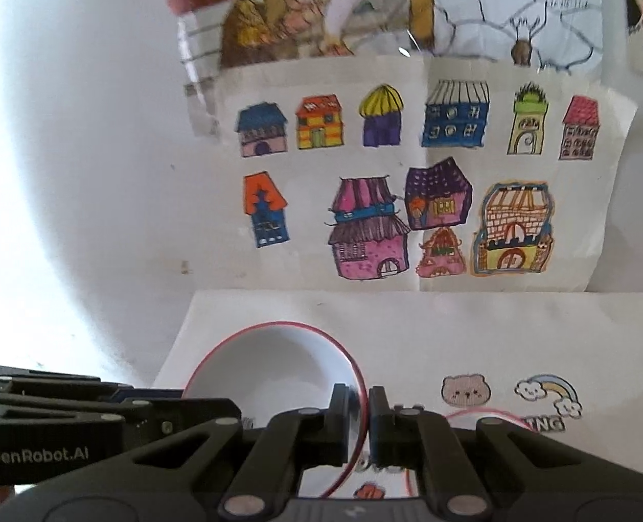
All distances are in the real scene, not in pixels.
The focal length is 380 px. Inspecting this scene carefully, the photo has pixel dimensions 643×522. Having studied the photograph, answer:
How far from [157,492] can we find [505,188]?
13.48 inches

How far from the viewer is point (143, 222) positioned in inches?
15.89

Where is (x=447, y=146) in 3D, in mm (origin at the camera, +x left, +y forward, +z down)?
(-105, 303, -101)

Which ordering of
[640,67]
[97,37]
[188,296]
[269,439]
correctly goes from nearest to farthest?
1. [269,439]
2. [640,67]
3. [97,37]
4. [188,296]

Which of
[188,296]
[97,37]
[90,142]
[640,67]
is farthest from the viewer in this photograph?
[188,296]

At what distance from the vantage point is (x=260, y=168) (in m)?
0.35

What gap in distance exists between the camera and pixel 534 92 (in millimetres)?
260

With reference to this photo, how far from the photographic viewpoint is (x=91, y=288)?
484 mm

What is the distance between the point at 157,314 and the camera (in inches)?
18.94

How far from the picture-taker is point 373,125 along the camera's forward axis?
1.004ft

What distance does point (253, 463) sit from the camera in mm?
69

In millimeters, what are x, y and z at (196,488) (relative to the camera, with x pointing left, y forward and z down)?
(24, 58, 41)

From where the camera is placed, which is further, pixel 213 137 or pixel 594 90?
pixel 213 137

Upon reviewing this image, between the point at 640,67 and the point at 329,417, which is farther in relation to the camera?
the point at 640,67

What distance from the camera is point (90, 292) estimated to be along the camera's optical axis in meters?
0.49

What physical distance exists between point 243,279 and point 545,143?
34.0 centimetres

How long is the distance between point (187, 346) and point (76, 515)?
0.33m

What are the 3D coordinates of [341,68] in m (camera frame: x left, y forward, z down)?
(-0.013, 0.285, -0.161)

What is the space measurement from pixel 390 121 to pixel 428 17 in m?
0.10

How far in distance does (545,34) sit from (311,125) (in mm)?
218

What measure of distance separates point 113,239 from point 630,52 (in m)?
0.59

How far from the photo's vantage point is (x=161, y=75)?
1.016 feet
